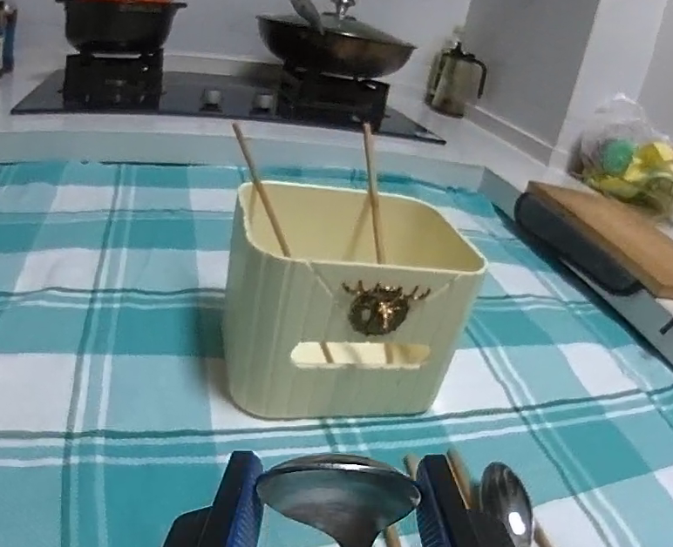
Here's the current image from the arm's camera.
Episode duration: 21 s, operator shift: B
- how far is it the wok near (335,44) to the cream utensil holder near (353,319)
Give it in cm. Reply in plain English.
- Between the wok near (335,44) and the cream utensil holder near (353,319), the distance is 72.1cm.
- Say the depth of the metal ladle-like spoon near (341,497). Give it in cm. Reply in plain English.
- The depth of the metal ladle-like spoon near (341,497) is 10.6cm.
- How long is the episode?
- 21 seconds
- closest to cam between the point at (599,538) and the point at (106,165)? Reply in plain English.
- In the comparison between the point at (599,538) and the point at (106,165), the closer to the camera is the point at (599,538).
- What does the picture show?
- It shows a kitchen counter with a teal and white checked cloth, a cream container holding two sticks, some utensils, and cookware on a stove behind.
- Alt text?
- A gripper holds a metal spoon in front of a cream utensil holder on a checked cloth in a kitchen.
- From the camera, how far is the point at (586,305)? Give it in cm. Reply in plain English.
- Relative to the camera, the point at (586,305) sits at a depth of 63.7cm.
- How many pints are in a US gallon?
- There are 8 US pints in a US gallon.
